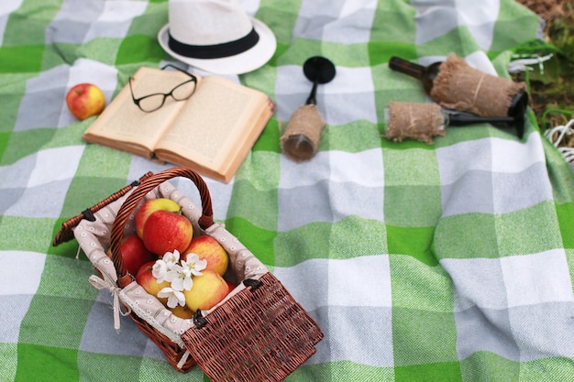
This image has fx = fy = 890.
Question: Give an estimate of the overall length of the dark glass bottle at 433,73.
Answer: 0.9 feet

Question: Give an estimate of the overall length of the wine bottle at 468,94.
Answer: 0.8 feet

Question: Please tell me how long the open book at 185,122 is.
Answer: 1.0 feet

